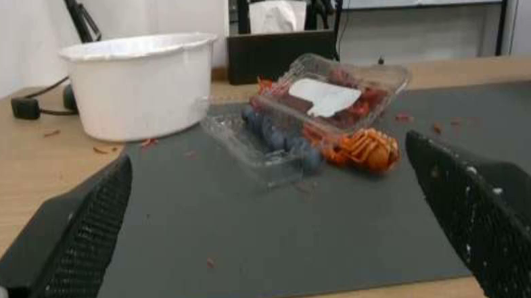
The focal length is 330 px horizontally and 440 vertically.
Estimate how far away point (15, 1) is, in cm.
74.4
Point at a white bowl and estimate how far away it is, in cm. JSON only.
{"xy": [141, 82], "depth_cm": 41.0}
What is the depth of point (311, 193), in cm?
30.6
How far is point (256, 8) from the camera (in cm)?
74.3
